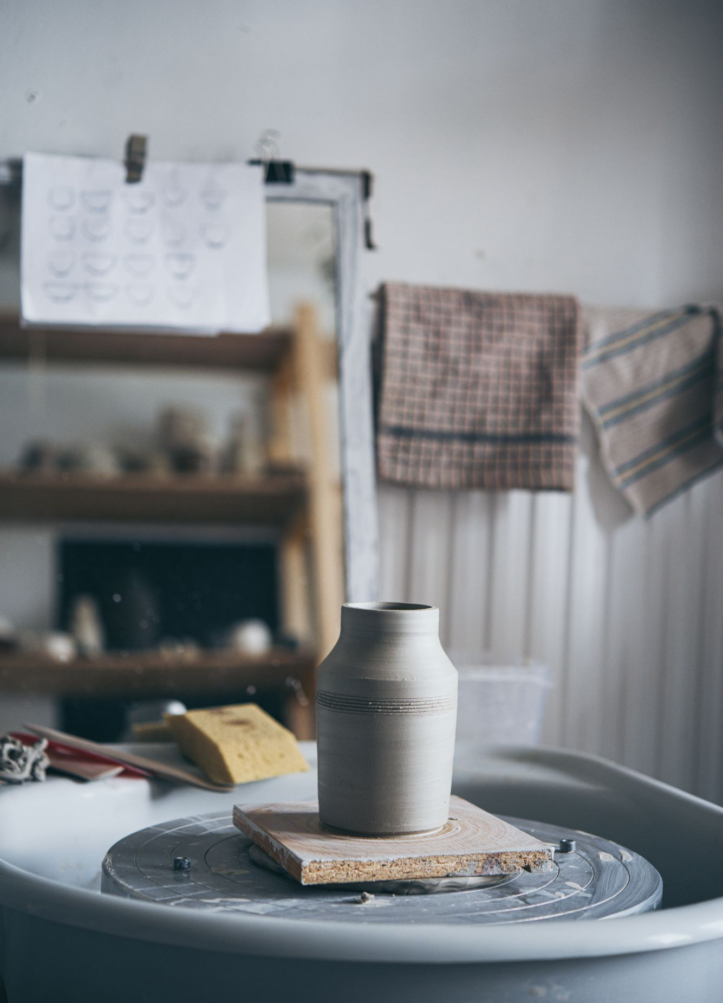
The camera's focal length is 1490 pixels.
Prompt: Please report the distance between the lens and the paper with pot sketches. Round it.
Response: 1.6 metres.

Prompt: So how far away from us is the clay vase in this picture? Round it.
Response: 1.0 metres.

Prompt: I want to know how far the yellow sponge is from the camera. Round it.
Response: 1.2 metres.

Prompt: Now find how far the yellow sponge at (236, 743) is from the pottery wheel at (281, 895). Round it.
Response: 0.2 metres.

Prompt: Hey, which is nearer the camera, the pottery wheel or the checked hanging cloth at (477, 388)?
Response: The pottery wheel.

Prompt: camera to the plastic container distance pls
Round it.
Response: 1.5 metres.

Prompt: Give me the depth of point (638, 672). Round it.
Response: 1.8 metres.

